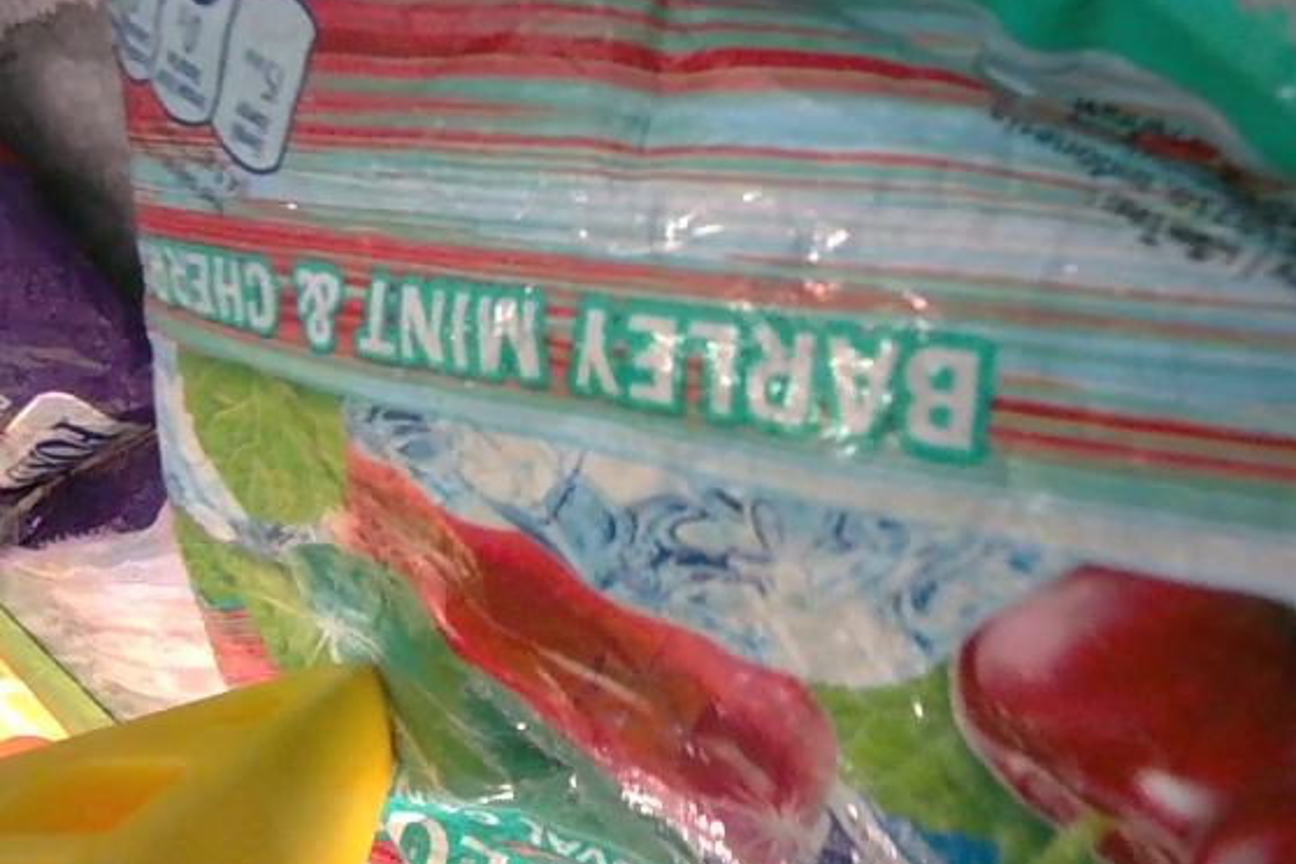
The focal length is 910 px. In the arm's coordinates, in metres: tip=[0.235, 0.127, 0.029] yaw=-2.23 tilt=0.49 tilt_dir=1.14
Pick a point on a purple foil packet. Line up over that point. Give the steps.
Purple foil packet: pixel (80, 463)
Going straight down, the gripper lands at: (756, 702)
Gap right in the image ≈ -0.119 m
Gap up in the image ≈ -0.008 m, after correcting for the viewing angle (in raw pixels, the point is above the landing spot)
Image right, in the arm's axes = (cos(yaw), sin(yaw)) = (cos(-2.23), sin(-2.23)) = (-0.612, -0.790)
Image up, in the arm's axes = (-sin(yaw), cos(yaw)) = (0.790, -0.612)
Move = gap right * image right + gap up * image up = -0.119 * (-0.612, -0.790) + (-0.008) * (0.790, -0.612) = (0.067, 0.099) m
Goal = tip + move = (0.235, 0.127) + (0.067, 0.099) = (0.302, 0.226) m
Distance to move = sqrt(0.067^2 + 0.099^2) = 0.120 m
Lined up to begin with (within 0.02 m)? 0.120 >= 0.02, so no
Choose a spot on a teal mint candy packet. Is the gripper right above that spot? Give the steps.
Teal mint candy packet: pixel (839, 358)
Going straight down, the gripper lands at: (756, 702)
Gap right in the image ≈ 0.010 m
Gap up in the image ≈ 0.049 m
Image right, in the arm's axes = (cos(yaw), sin(yaw)) = (cos(-2.23), sin(-2.23)) = (-0.612, -0.790)
Image up, in the arm's axes = (-sin(yaw), cos(yaw)) = (0.790, -0.612)
Move = gap right * image right + gap up * image up = 0.010 * (-0.612, -0.790) + 0.049 * (0.790, -0.612) = (0.033, -0.038) m
Goal = tip + move = (0.235, 0.127) + (0.033, -0.038) = (0.268, 0.089) m
Distance to move = sqrt(0.033^2 + (-0.038)^2) = 0.050 m
Lined up (within 0.02 m)? 0.050 >= 0.02, so no
